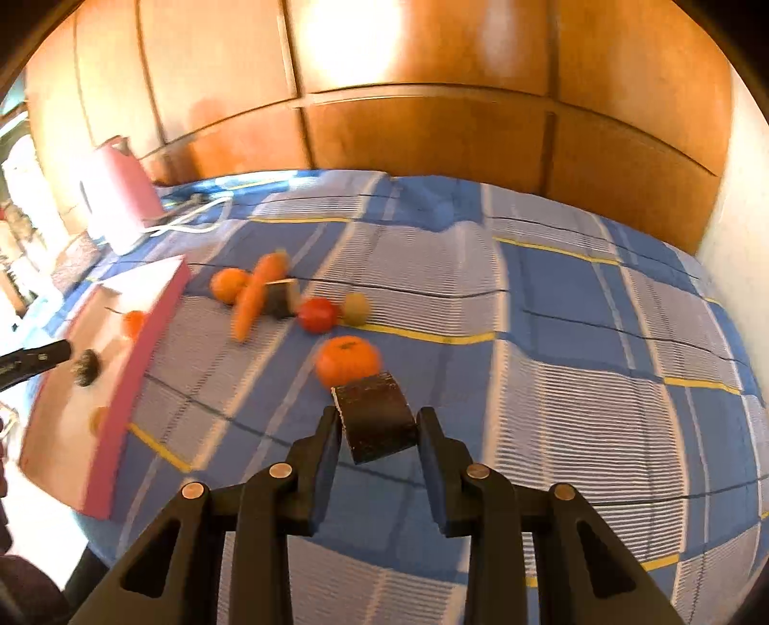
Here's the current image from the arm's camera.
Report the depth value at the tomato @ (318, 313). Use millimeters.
222 mm

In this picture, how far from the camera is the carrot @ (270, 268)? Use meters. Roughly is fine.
0.26 m

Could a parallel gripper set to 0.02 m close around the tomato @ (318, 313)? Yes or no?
No

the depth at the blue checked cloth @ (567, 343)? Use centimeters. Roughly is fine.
21 cm

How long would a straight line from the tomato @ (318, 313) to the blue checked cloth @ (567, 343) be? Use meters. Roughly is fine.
0.20 m

